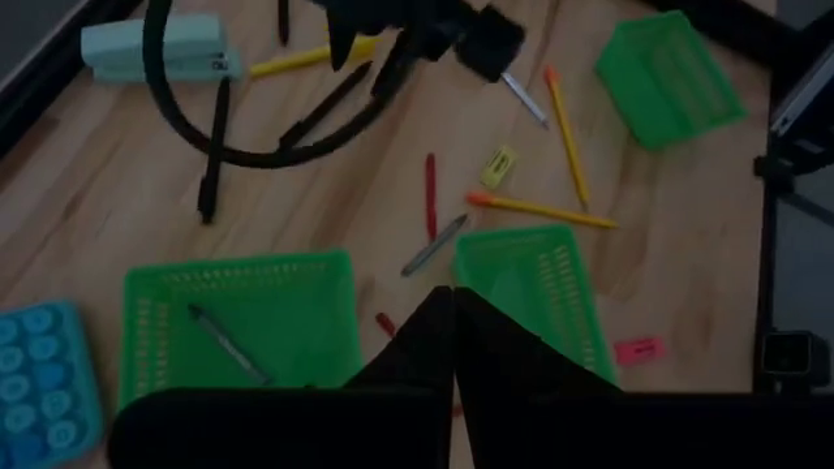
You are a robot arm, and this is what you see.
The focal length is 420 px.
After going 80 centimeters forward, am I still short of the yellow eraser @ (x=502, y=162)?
no
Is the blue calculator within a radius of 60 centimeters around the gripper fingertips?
yes
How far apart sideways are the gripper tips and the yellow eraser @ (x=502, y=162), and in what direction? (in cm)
right by 7.5 centimeters
